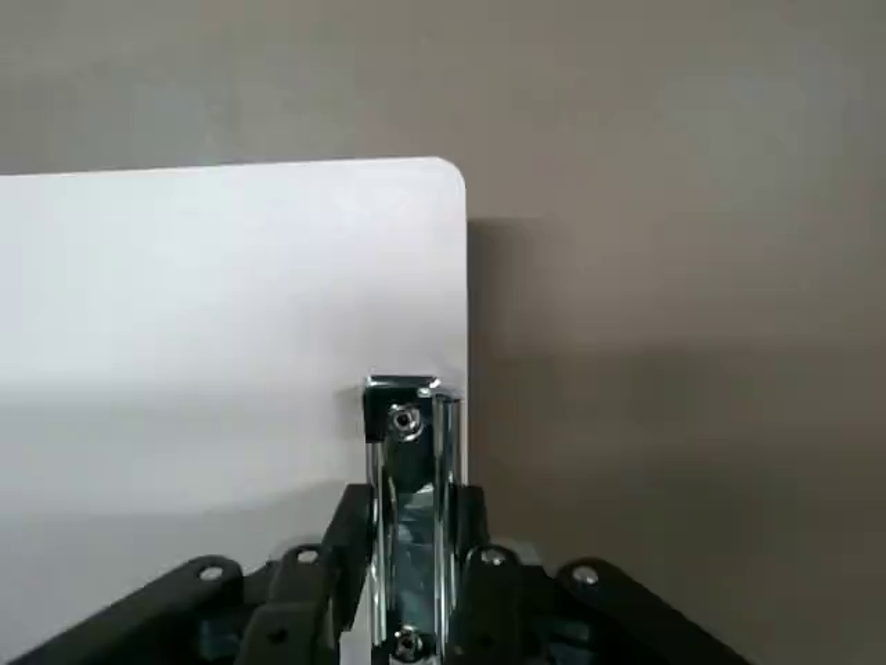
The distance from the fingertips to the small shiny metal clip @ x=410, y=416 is 36 mm.
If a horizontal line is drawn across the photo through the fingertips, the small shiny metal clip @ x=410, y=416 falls above it.
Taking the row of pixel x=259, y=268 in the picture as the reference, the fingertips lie below it.
